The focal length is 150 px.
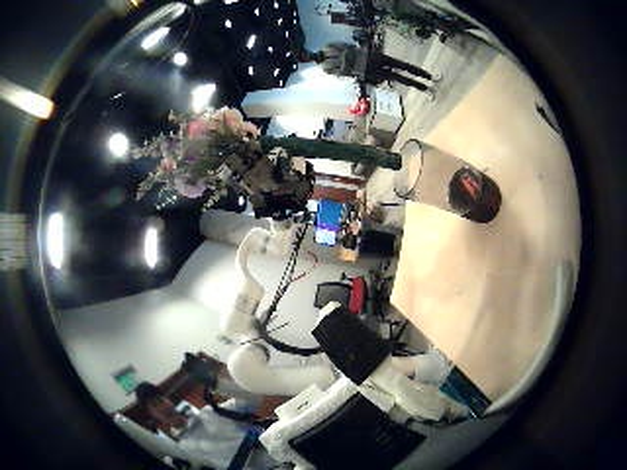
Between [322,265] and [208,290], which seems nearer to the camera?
[208,290]

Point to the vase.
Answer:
(471, 192)

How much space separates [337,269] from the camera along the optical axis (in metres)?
2.72

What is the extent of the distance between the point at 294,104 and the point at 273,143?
396.0 centimetres

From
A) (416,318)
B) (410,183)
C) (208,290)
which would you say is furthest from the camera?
(208,290)

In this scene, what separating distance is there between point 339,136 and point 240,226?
369.2cm

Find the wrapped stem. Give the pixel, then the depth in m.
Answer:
(353, 153), 0.232 m

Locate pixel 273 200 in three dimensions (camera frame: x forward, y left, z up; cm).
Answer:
(37.2, 9.3, 8.0)

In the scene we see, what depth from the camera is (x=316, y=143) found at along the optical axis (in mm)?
235

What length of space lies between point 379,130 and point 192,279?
167.17 inches

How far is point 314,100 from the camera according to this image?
2.73 meters

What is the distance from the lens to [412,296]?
0.47 m

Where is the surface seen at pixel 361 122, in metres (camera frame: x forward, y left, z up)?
(2.729, -1.172, 2.461)

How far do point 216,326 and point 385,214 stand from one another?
9.971ft

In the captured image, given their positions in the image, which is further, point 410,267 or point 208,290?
point 208,290

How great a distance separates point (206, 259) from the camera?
2409mm

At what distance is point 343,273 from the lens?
6.966ft

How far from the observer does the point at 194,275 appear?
2.10 meters

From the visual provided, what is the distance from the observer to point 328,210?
198.6 cm
